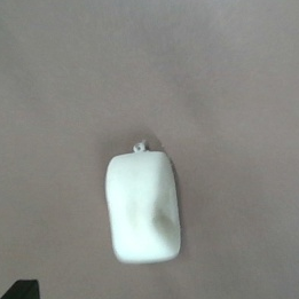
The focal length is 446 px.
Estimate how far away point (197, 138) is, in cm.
27.2
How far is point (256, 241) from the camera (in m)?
0.278
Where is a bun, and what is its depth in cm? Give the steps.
Location: (143, 207)
Endpoints: (137, 144), (147, 262)
Apparent size = √((147 − 137)² + (262 − 144)²) = 118 px
Real size ≈ 7.1 cm
Depth = focal length × real size / apparent size = 446 × 7.1 / 118 = 26.8 cm
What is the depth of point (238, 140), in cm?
27.0
